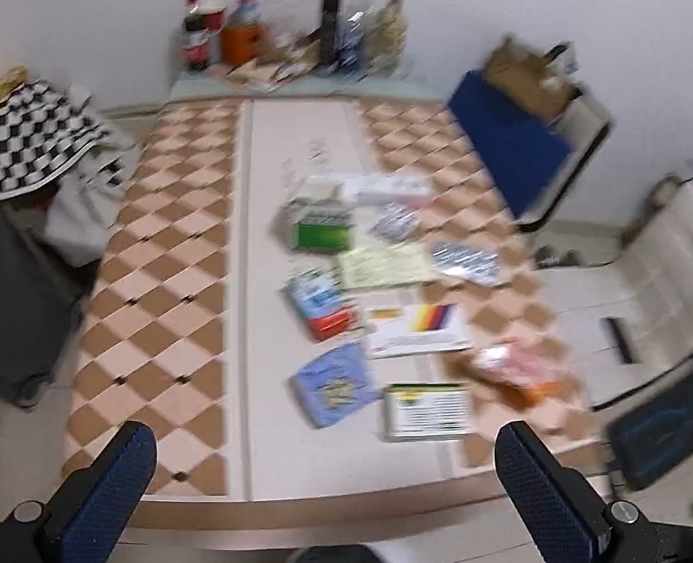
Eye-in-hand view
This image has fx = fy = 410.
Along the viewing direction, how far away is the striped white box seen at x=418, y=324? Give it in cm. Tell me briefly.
Depth: 52.8 centimetres.

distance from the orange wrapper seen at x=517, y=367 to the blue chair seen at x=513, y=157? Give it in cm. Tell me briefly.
About 82.2 centimetres apart.

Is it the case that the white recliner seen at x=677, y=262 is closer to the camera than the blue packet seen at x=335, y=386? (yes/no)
no

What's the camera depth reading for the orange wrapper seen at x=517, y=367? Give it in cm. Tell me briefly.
47.3 centimetres, roughly.

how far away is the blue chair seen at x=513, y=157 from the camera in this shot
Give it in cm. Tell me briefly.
About 109.3 centimetres from the camera.

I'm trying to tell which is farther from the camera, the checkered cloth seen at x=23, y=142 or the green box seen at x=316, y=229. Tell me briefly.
Looks like the checkered cloth.

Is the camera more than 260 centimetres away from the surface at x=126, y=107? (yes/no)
no

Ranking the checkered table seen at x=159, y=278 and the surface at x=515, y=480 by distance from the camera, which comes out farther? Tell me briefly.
The checkered table seen at x=159, y=278, I'd say.

